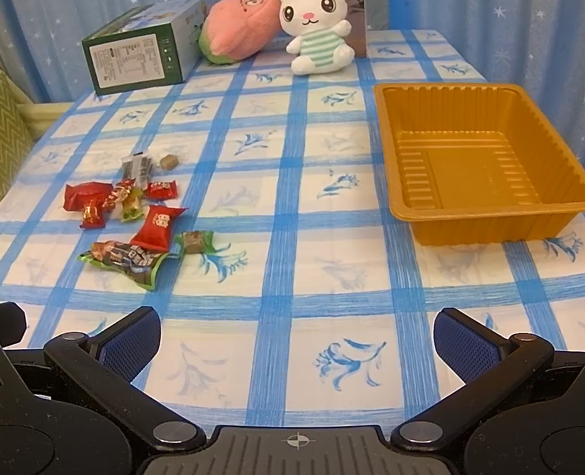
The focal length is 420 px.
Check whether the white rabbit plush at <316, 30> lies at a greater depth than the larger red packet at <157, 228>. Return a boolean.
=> true
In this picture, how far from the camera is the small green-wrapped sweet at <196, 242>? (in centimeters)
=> 43.0 centimeters
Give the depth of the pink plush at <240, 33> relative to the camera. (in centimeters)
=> 74.8 centimeters
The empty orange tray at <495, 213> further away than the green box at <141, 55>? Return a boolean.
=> false
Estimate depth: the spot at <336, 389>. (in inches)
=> 12.3 inches
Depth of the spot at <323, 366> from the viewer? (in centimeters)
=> 32.9 centimeters
